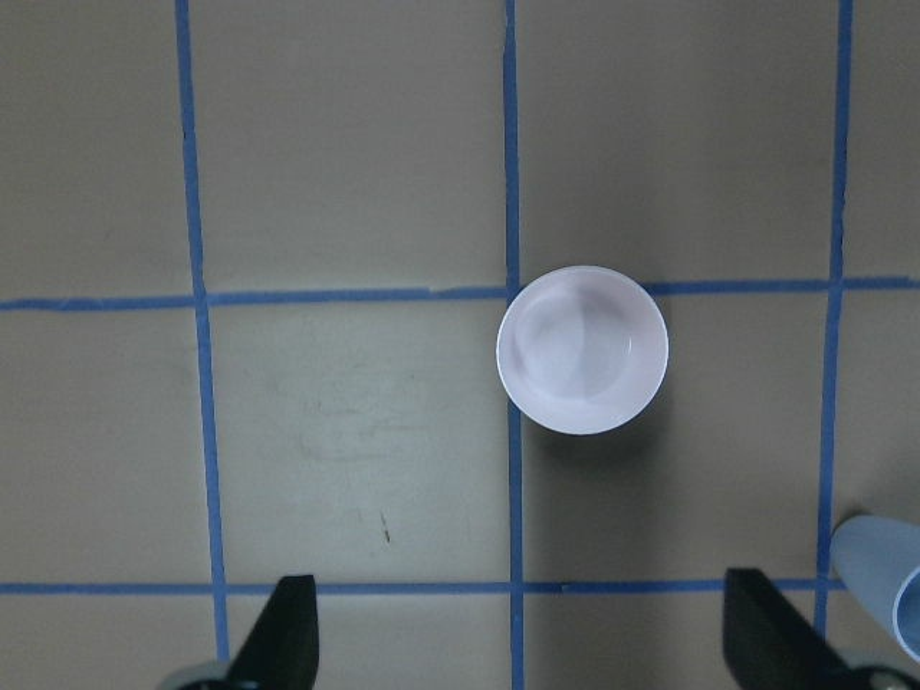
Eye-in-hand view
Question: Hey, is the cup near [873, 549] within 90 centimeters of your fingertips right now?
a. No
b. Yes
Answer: b.

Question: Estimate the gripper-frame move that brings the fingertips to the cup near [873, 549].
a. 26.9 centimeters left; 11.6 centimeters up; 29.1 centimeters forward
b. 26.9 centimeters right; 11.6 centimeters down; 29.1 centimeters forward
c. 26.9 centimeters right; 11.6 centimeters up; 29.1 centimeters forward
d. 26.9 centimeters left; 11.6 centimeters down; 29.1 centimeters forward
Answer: b.

